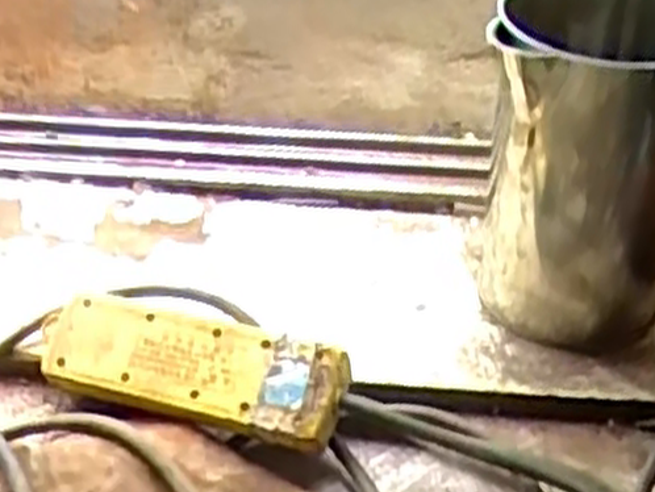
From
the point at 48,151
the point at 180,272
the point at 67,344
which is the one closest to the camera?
the point at 67,344

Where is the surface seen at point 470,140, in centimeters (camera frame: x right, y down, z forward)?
(11.8, -8.7, 86.0)

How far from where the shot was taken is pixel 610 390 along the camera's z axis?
0.644 meters

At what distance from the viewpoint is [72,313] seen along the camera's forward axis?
655 mm

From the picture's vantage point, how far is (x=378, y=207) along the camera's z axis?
80.5 centimetres

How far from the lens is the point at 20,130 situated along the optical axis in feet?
2.941

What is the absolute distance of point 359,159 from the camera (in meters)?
0.866

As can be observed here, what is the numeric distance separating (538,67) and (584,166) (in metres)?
0.080

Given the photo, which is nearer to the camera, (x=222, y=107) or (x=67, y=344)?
(x=67, y=344)

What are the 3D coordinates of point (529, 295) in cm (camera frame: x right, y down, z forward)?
(13.3, 3.2, 67.8)

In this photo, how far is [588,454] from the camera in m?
0.621

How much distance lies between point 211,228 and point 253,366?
216 mm

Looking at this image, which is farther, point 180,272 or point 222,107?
point 222,107

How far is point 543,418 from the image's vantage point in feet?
2.084

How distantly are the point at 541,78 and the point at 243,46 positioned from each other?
41.6cm

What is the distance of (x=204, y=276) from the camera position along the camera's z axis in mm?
781

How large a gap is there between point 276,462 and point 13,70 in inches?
20.13

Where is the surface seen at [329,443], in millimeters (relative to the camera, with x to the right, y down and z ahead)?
(1, 115, 601)

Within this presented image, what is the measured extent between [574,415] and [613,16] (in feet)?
0.787

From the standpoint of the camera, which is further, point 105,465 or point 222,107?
point 222,107

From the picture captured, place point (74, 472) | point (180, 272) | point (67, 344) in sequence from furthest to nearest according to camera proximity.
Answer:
point (180, 272) → point (67, 344) → point (74, 472)

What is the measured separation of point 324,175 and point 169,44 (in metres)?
0.230

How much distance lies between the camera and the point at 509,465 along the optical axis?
59.7 centimetres
